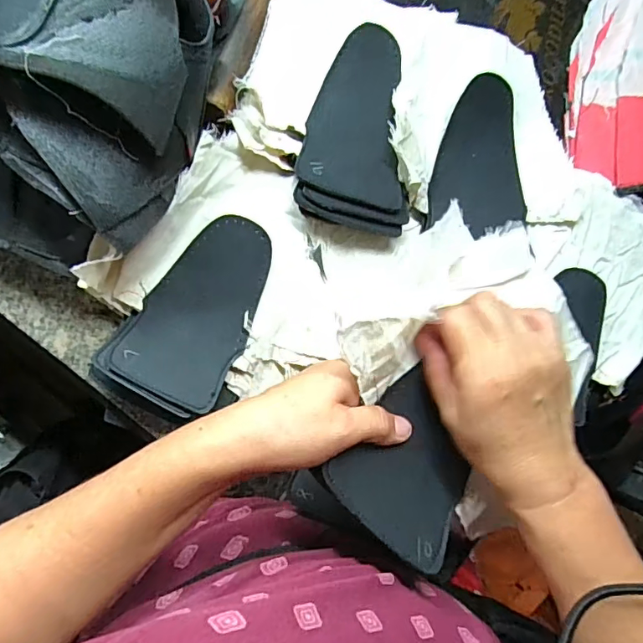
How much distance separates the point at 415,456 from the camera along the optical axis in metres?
0.308

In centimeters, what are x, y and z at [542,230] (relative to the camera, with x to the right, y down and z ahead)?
(20.7, -8.5, 45.2)

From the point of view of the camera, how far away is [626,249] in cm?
44.6

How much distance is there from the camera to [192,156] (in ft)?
1.199

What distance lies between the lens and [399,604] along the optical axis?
0.276 meters

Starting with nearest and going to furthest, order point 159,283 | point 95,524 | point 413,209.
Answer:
point 95,524
point 159,283
point 413,209

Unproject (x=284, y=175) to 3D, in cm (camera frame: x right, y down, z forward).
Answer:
(-3.2, -12.4, 40.8)

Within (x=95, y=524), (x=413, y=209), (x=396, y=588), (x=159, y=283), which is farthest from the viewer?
(x=413, y=209)

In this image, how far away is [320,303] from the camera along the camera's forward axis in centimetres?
40.7

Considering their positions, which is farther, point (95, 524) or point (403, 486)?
point (403, 486)

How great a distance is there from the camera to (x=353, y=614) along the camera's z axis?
0.809ft

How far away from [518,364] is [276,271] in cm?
20.8

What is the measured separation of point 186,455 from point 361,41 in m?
0.376

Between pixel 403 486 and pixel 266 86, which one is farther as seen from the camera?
pixel 266 86

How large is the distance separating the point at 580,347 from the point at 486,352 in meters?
0.144

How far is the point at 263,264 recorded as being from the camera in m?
0.390

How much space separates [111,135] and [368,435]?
246mm

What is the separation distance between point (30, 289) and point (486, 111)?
16.60 inches

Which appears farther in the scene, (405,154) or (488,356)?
(405,154)

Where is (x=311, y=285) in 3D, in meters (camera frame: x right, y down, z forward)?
(-0.009, -0.030, 0.406)

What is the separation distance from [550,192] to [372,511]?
33.3cm

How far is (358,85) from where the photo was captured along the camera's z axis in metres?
0.422

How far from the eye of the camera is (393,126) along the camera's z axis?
0.411 metres
